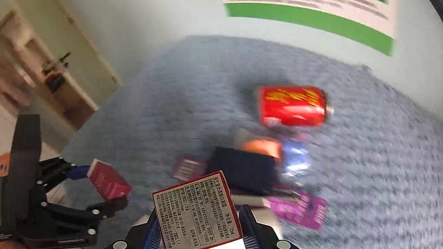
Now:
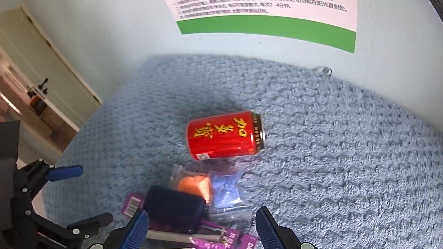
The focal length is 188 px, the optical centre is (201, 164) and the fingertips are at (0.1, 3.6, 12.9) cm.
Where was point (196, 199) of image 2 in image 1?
[268, 160]
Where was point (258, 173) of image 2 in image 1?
[320, 144]
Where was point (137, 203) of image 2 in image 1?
[191, 166]
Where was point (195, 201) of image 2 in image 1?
[267, 162]
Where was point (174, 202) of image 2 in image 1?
[246, 163]
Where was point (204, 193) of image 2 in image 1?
[274, 155]
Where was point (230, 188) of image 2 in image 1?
[299, 153]
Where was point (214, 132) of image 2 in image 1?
[286, 98]
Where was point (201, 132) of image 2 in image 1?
[275, 97]
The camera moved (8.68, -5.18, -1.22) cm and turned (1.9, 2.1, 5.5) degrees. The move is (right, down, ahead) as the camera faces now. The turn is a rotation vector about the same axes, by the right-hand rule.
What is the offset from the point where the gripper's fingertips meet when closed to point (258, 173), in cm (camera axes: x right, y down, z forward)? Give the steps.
Match in image 1: (320, 144)
Lens distortion: too large to triangulate
Estimated depth ≈ 26.7 cm
Right of the camera ≈ 8.4 cm
Down from the camera ≈ 1.3 cm
Offset = (right, down, depth) - fingertips = (8.4, 1.3, 26.7) - (0.1, 3.6, 12.9) = (8.3, -2.3, 13.8) cm
Between the fingers? no
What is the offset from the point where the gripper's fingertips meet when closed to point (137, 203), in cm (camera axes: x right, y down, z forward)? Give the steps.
Match in image 1: (191, 166)
Lens distortion: too large to triangulate
Estimated depth ≈ 30.3 cm
Right of the camera ≈ -11.1 cm
Down from the camera ≈ 6.8 cm
Offset = (right, down, depth) - fingertips = (-11.1, 6.8, 30.3) - (0.1, 3.6, 12.9) = (-11.2, 3.2, 17.4) cm
Between the fingers? no
